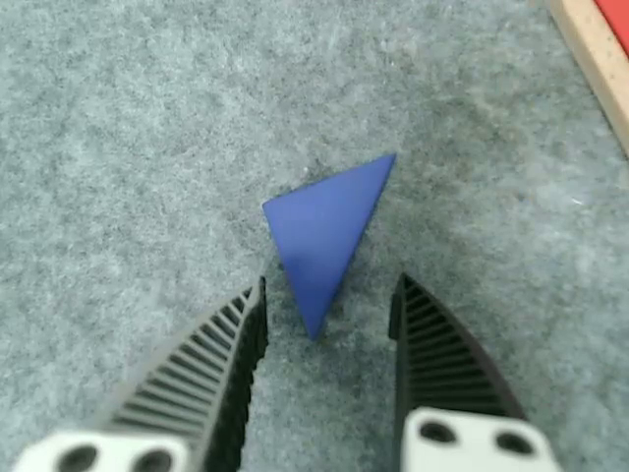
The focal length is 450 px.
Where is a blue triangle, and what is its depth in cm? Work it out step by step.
Location: (324, 230)
Opposite edges: (262, 205), (357, 248)
Span in the image = √((357 − 262)² + (248 − 205)²) = 104 px
True span ≈ 2.9 cm
Depth = focal length × true span / span in the image = 450 × 2.9 / 104 = 12.5 cm
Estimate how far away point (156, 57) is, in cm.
14.0
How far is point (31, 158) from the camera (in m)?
0.138
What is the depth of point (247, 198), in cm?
13.5
